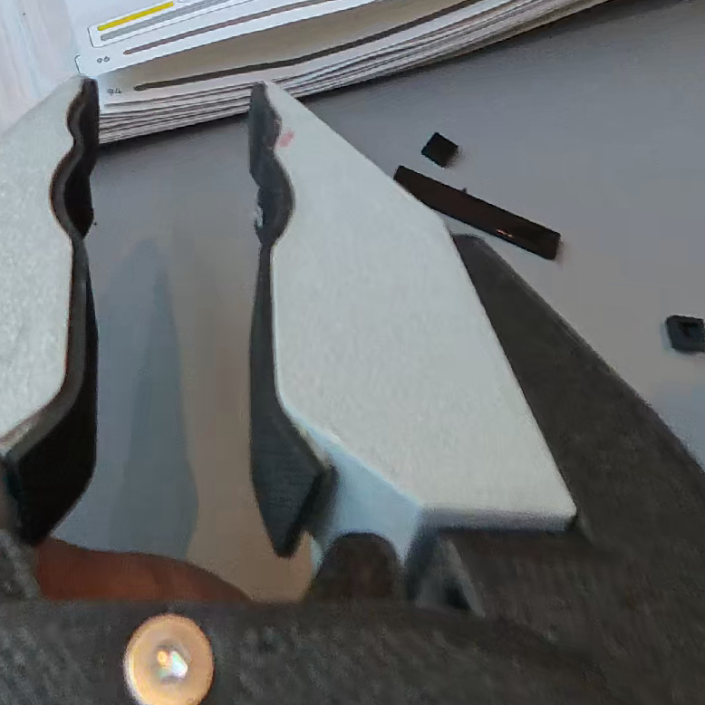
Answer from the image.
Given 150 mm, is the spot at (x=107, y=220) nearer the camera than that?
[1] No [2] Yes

1

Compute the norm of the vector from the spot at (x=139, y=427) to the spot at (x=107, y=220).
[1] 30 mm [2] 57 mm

2

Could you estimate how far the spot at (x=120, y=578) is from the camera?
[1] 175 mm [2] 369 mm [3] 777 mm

1

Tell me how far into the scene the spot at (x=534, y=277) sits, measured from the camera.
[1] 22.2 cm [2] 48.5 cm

1

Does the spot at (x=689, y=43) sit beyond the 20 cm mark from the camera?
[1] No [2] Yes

2

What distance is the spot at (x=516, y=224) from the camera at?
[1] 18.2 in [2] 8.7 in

2

